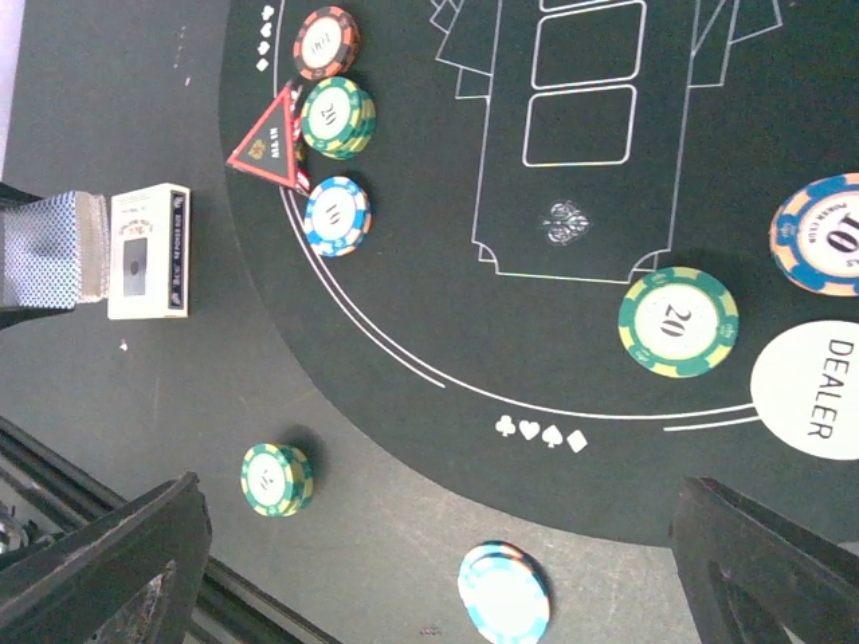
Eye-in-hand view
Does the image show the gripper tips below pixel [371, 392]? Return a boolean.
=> true
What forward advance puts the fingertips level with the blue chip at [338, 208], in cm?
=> 20.6 cm
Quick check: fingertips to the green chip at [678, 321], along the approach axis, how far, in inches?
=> 4.0 in
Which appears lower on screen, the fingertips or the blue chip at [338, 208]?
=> the fingertips
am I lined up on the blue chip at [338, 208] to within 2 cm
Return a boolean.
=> false
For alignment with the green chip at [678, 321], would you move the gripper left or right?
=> right
